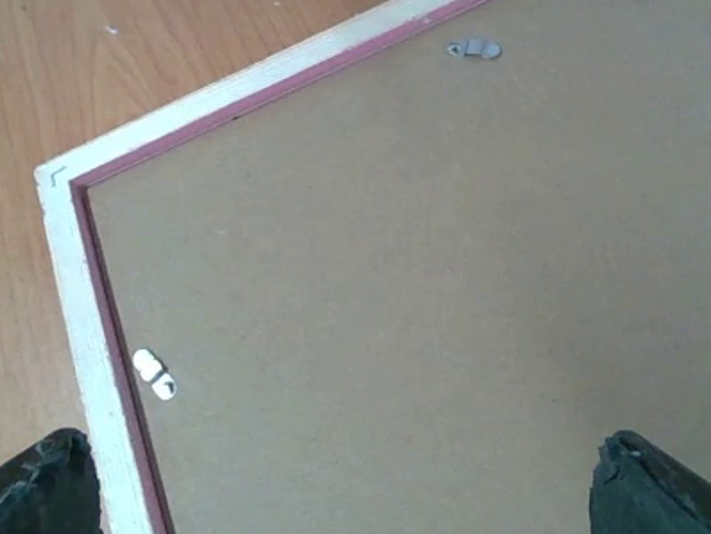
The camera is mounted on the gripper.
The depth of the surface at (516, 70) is 0.292 m.
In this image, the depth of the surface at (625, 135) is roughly 0.274 m.
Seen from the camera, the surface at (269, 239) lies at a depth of 0.287 m.
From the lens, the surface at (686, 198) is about 0.263 m away.
